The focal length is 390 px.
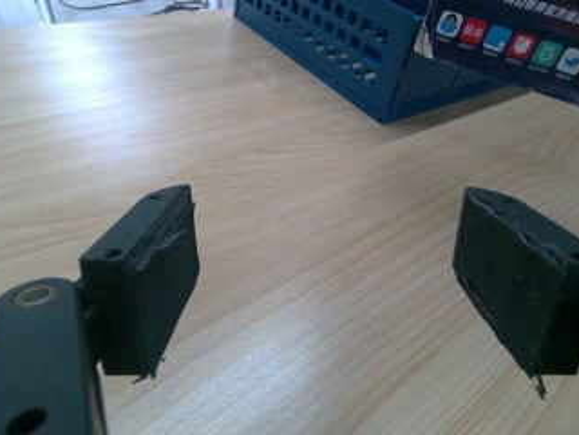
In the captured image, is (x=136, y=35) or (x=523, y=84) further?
(x=136, y=35)

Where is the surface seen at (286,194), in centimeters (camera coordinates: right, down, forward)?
(-0.2, -1.5, 25.9)

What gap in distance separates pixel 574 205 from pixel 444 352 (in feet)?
0.612

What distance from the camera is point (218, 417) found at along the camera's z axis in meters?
0.160

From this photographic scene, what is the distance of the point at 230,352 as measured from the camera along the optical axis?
0.180 metres

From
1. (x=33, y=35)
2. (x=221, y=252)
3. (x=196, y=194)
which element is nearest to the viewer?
(x=221, y=252)

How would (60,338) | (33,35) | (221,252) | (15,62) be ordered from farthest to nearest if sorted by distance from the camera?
(33,35), (15,62), (221,252), (60,338)

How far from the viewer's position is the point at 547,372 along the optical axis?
0.076 meters

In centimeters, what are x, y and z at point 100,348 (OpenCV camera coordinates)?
(-3.6, 2.5, 7.5)

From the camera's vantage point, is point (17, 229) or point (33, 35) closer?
point (17, 229)

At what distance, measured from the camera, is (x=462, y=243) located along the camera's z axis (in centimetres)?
10.2

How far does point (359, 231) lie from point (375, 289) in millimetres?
43

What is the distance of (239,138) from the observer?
0.297 metres

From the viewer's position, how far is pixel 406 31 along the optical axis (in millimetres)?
289

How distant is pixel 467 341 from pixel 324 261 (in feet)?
0.278

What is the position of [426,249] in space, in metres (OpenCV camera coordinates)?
(0.084, 0.020, 0.240)

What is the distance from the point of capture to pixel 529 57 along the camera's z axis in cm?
21.8

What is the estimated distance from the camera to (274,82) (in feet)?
1.202

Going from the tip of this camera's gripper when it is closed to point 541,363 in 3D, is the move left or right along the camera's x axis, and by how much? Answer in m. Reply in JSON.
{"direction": "right", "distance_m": 0.036}

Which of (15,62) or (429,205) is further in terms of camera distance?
(15,62)

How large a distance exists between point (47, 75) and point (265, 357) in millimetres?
298

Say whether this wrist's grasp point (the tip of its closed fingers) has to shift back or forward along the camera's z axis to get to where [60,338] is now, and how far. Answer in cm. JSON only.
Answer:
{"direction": "back", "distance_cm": 5.0}

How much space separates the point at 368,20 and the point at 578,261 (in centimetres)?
30.3

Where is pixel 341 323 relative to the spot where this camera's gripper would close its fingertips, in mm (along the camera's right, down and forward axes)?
(13, 51, 86)

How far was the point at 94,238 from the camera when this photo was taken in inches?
8.53

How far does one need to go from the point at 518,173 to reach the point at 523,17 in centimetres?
13.8

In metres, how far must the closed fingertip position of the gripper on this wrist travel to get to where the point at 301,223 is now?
0.131
